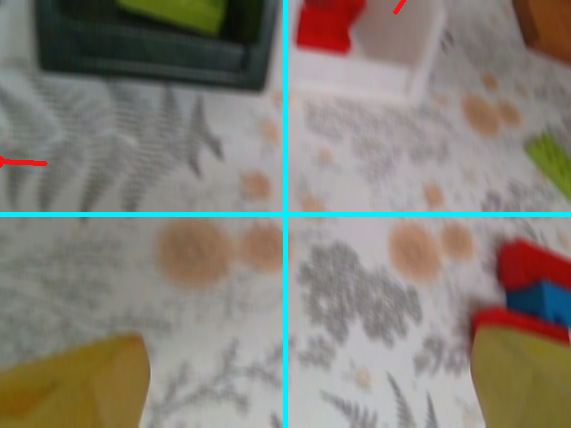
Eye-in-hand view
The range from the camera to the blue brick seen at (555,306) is 0.269 metres.
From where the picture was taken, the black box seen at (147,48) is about 0.222 metres away.
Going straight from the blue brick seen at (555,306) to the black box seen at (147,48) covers 0.294 metres.
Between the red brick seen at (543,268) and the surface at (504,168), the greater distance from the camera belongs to the surface at (504,168).
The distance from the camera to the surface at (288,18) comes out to 0.238 metres.
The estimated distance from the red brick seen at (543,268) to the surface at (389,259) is 0.116 metres.
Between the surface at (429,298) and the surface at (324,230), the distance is 0.083 metres.
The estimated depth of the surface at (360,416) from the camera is 0.227 metres.
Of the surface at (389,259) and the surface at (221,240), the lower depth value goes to the surface at (221,240).
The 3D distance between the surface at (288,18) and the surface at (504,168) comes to 0.235 metres.
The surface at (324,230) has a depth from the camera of 0.265 metres.
